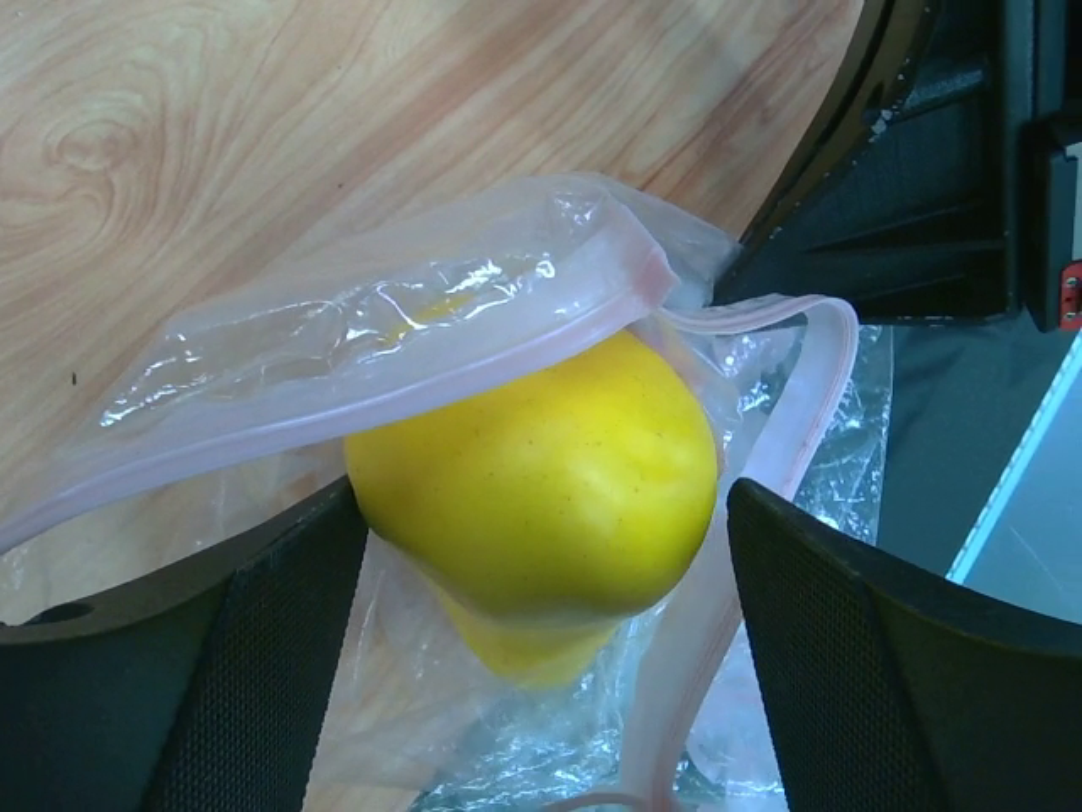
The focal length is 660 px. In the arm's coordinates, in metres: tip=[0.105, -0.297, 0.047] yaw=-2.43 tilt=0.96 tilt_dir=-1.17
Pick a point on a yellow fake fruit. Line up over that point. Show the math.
Yellow fake fruit: at (550, 498)
Where the gripper would land: (547, 501)
Offset right in the picture ≈ -0.013 m
Offset up in the picture ≈ 0.005 m
Picture right, in the arm's axes = (cos(yaw), sin(yaw)) = (cos(-2.43), sin(-2.43)) = (-0.757, -0.653)
Picture up, in the arm's axes = (-sin(yaw), cos(yaw)) = (0.653, -0.757)
Move = offset right * picture right + offset up * picture up = -0.013 * (-0.757, -0.653) + 0.005 * (0.653, -0.757) = (0.013, 0.005) m
Target = tip + move = (0.105, -0.297) + (0.013, 0.005) = (0.118, -0.292) m
Distance to move = sqrt(0.013^2 + 0.005^2) = 0.014 m
Lined up before the move (within 0.02 m)? 0.014 < 0.02, so yes
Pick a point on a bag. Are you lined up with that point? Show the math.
Bag: at (239, 354)
Where the gripper would land: (547, 501)
Offset right in the picture ≈ -0.065 m
Offset up in the picture ≈ 0.033 m
Picture right, in the arm's axes = (cos(yaw), sin(yaw)) = (cos(-2.43), sin(-2.43)) = (-0.757, -0.653)
Picture up, in the arm's axes = (-sin(yaw), cos(yaw)) = (0.653, -0.757)
Move = offset right * picture right + offset up * picture up = -0.065 * (-0.757, -0.653) + 0.033 * (0.653, -0.757) = (0.071, 0.017) m
Target = tip + move = (0.105, -0.297) + (0.071, 0.017) = (0.176, -0.280) m
Distance to move = sqrt(0.071^2 + 0.017^2) = 0.073 m
Lined up (within 0.02 m)? 0.073 >= 0.02, so no
